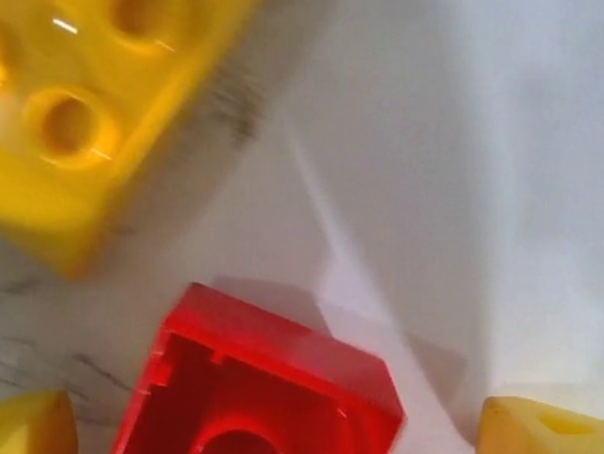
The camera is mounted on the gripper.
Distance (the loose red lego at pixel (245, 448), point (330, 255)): 3.0cm.
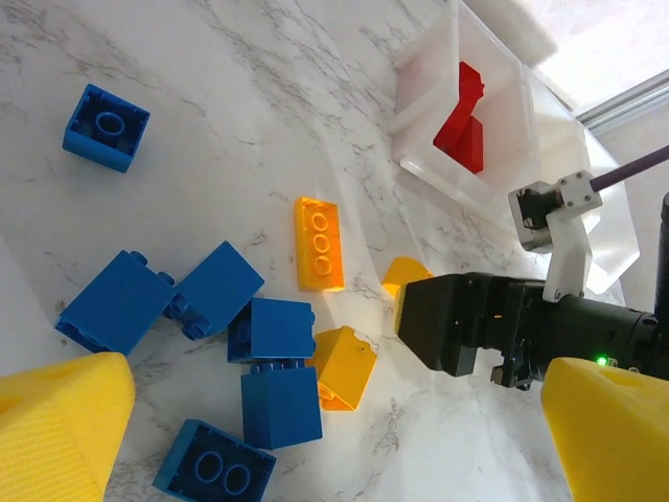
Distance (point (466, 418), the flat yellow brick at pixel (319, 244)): 19.7cm.
